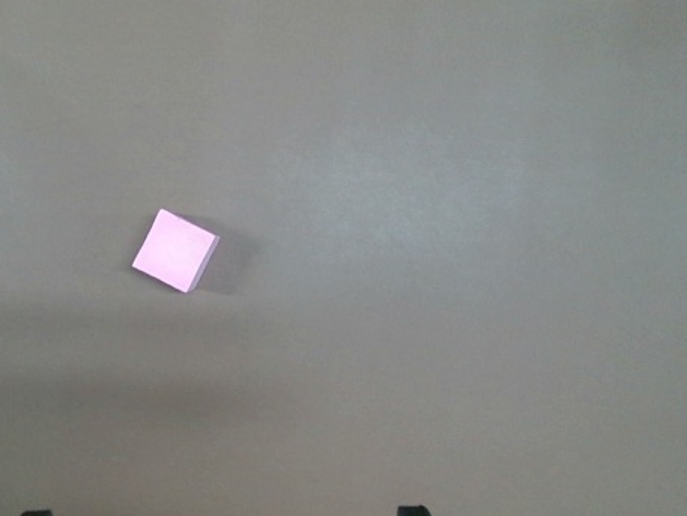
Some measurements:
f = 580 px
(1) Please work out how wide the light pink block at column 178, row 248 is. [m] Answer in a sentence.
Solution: The estimated width of the light pink block at column 178, row 248 is 0.062m.
